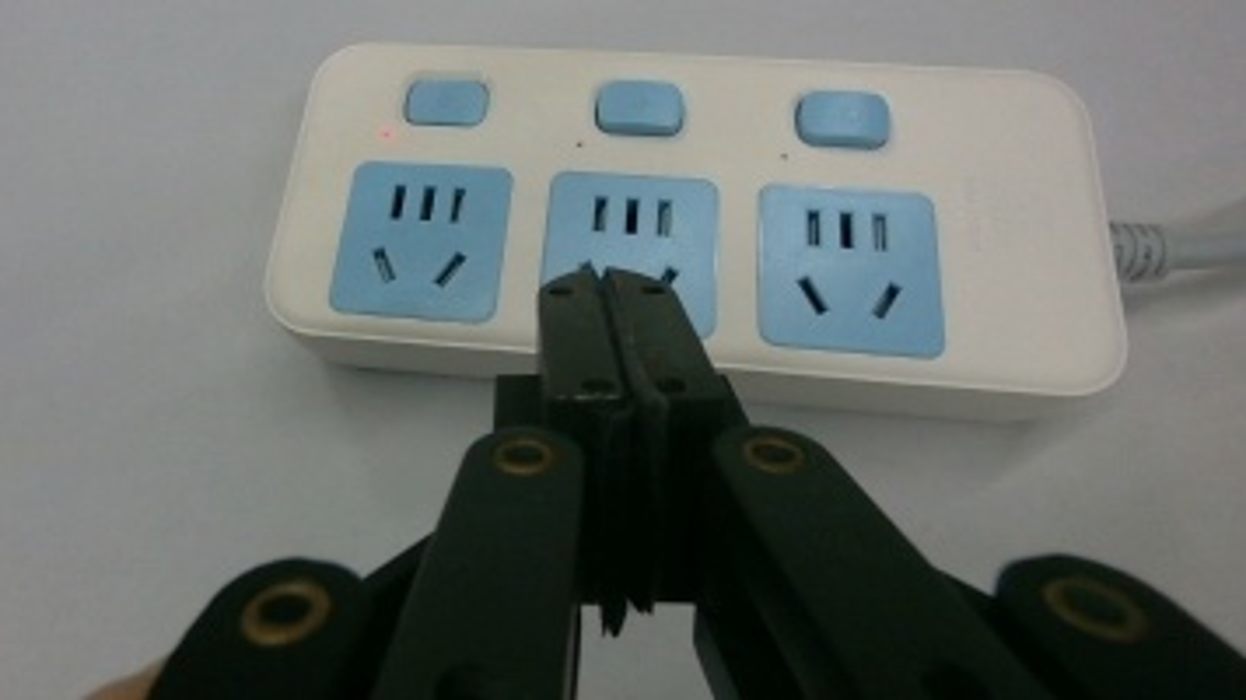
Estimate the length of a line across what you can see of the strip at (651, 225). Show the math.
Real size: about 16.5 cm
Edge pixels: (281, 209), (1110, 247)
Size in pixels = sqrt((1110 - 281)^2 + (247 - 209)^2) = 830 px
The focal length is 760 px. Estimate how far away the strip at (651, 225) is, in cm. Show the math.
Depth = focal length * real size / size in pixels = 760 * 16.5 / 830 = 15.1 cm
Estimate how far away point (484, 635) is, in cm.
5.2
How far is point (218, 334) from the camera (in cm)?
18.4
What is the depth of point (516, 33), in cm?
21.0
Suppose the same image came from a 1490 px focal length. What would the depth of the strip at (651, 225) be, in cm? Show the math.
Depth = focal length * real size / size in pixels = 1490 * 16.5 / 830 = 29.6 cm
